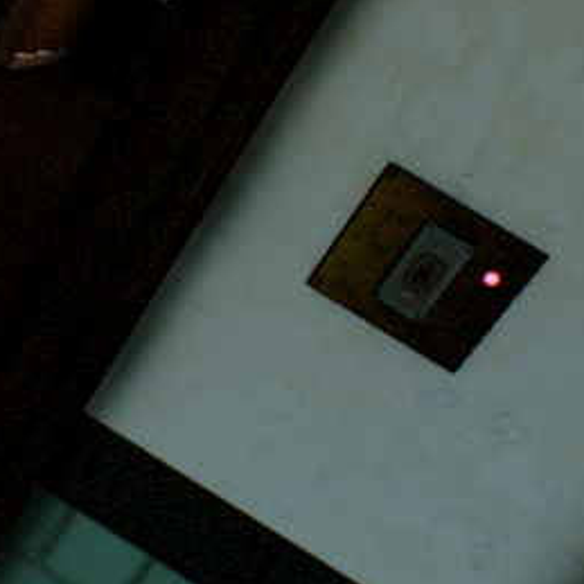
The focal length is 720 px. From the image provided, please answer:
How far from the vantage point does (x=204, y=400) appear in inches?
46.2

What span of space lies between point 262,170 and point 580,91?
16.7 inches

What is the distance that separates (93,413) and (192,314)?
25cm

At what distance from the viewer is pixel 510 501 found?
3.99 ft

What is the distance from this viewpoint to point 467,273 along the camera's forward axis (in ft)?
3.55

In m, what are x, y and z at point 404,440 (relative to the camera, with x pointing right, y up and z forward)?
(0.16, -0.22, 1.19)

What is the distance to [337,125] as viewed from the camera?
1.02 metres

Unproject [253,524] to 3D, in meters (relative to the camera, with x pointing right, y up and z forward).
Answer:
(-0.08, -0.38, 1.25)

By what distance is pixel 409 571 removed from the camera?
4.17 feet

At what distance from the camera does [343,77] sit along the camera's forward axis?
0.99 meters

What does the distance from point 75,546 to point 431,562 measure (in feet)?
1.96

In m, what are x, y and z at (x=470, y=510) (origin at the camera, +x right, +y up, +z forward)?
(0.26, -0.33, 1.23)

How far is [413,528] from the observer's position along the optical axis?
1.24 m

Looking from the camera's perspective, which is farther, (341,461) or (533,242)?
(341,461)

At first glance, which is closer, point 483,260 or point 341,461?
point 483,260

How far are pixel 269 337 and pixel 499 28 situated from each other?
54 centimetres

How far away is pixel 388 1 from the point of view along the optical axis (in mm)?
957

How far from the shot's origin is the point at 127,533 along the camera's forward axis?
1.27 meters

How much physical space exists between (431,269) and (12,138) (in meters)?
4.81

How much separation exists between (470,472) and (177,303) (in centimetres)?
51
